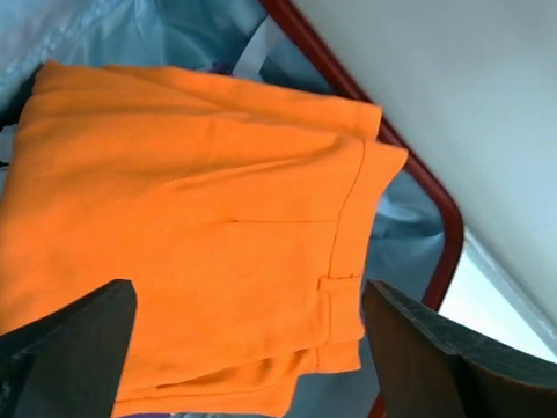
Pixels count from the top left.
At what distance from the camera does the spot at pixel (545,313) appear?
about 78 centimeters
Depth reading at the spot at pixel (512,43)?
about 46 centimeters
Is the spot at pixel (394,410) nearer to the point the photo was taken from than the spot at pixel (511,390)? Return a boolean.
false
Check which of the spot at pixel (283,75) and the spot at pixel (491,316) is farther from the camera.
the spot at pixel (491,316)
Measure the straight-line distance from the spot at pixel (317,295) to the spot at pixel (283,75).
about 21 centimeters
